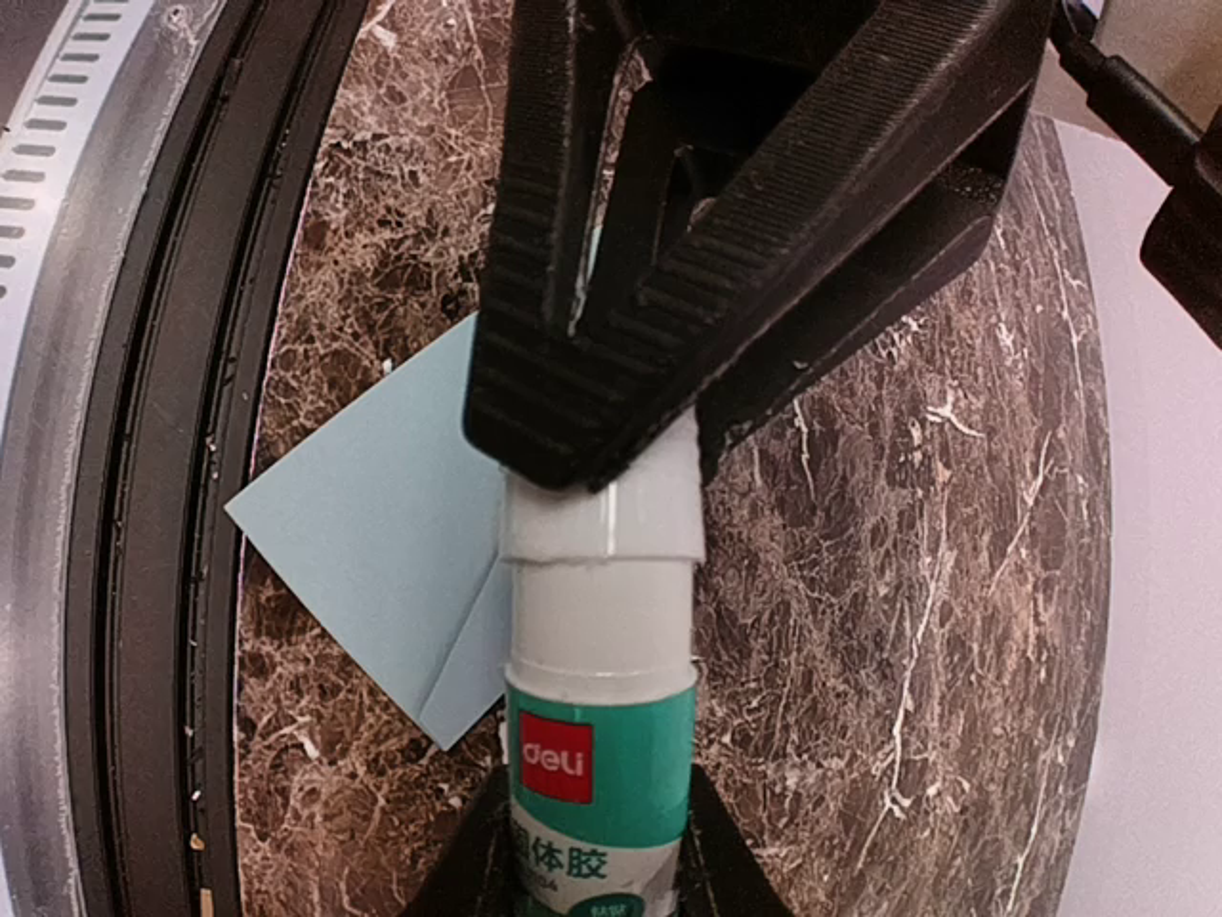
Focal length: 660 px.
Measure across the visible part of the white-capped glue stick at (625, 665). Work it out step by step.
Physical size: about 2.1 cm
Edge pixels: (508, 665), (692, 665)
Size in the image = 692 - 508 = 184 px
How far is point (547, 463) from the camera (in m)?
0.066
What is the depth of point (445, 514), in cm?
21.4
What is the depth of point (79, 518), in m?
0.162
